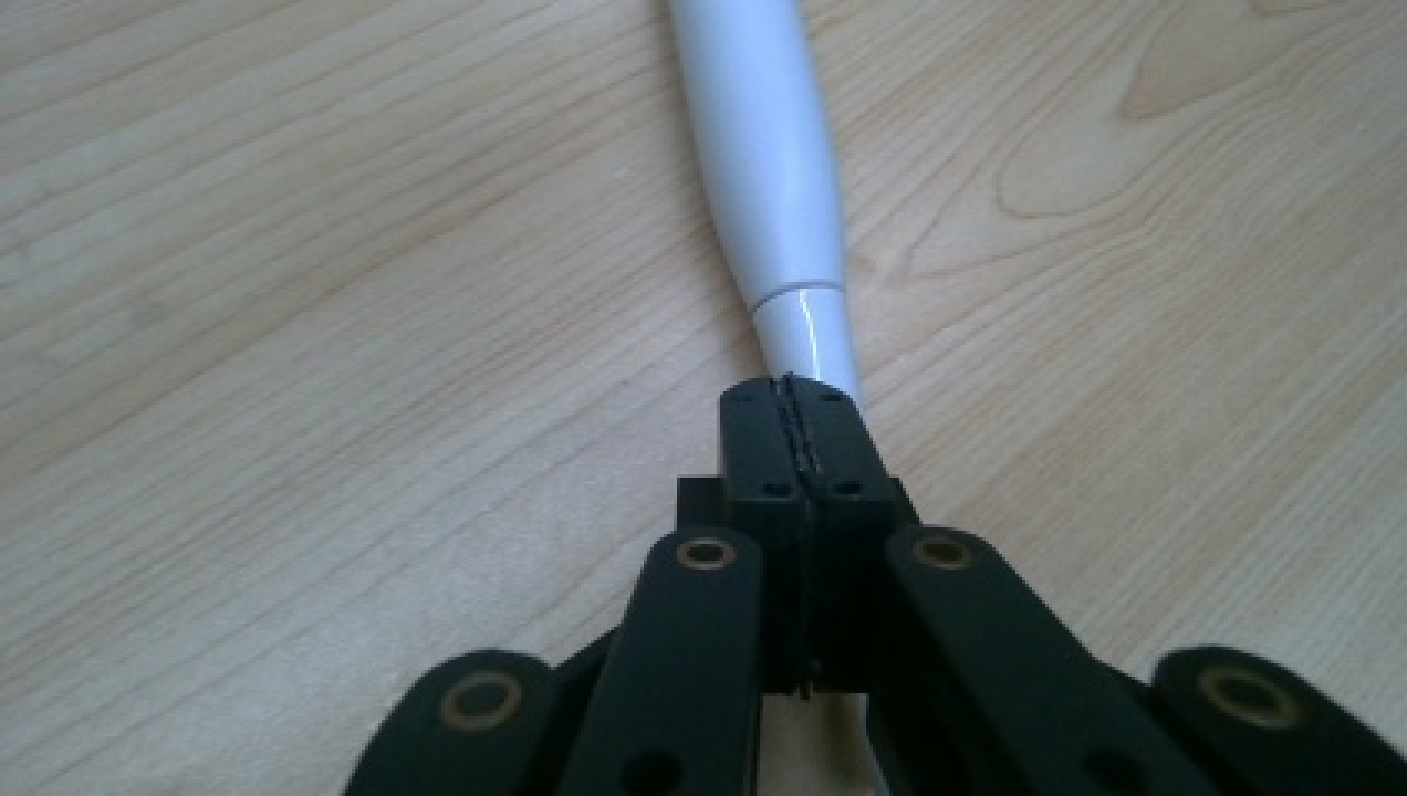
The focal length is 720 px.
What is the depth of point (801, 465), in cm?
8.5
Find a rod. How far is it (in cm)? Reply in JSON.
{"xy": [764, 184], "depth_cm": 12.7}
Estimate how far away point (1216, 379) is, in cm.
13.8
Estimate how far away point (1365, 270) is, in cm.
15.2
